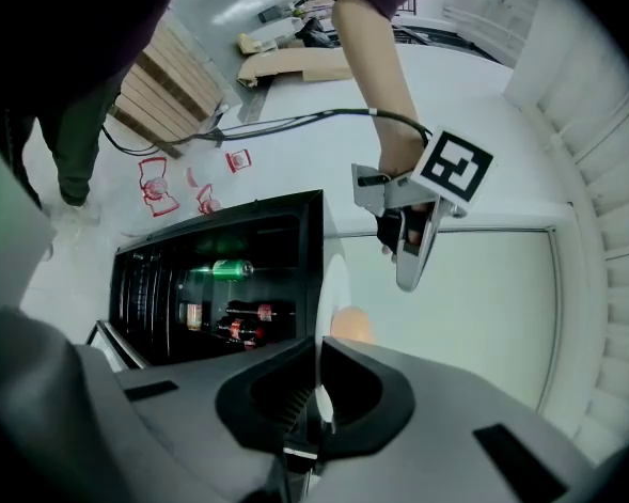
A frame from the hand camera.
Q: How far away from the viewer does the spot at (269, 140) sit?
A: around 92.6 cm
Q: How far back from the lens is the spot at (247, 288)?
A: around 56.4 cm
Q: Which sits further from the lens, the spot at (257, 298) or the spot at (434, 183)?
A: the spot at (257, 298)
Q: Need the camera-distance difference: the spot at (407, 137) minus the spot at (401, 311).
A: around -61.4 cm
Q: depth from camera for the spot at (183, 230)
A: around 29.4 cm
